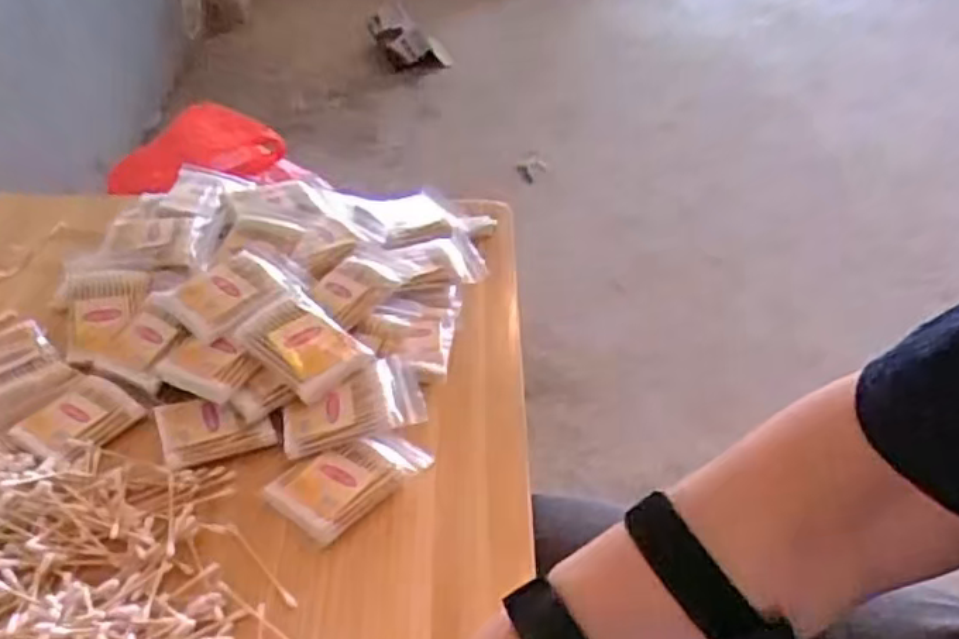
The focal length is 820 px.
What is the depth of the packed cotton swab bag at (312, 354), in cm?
58.5
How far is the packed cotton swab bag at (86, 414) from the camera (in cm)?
59.0
